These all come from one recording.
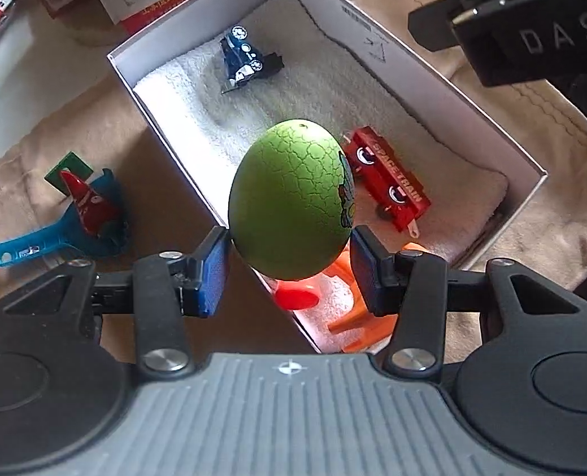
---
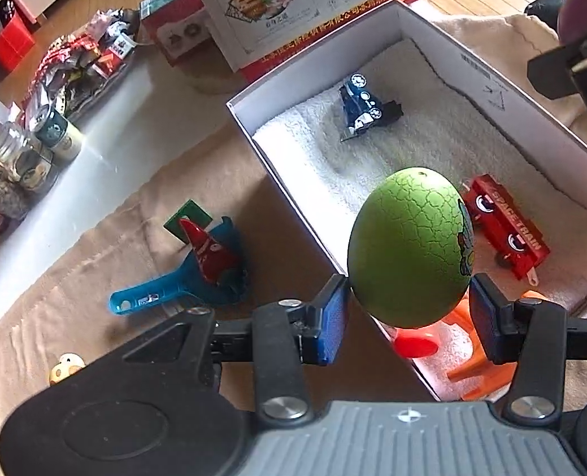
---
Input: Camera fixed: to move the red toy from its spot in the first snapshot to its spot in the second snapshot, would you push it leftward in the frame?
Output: no
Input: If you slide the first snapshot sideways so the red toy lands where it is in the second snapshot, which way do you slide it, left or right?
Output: right
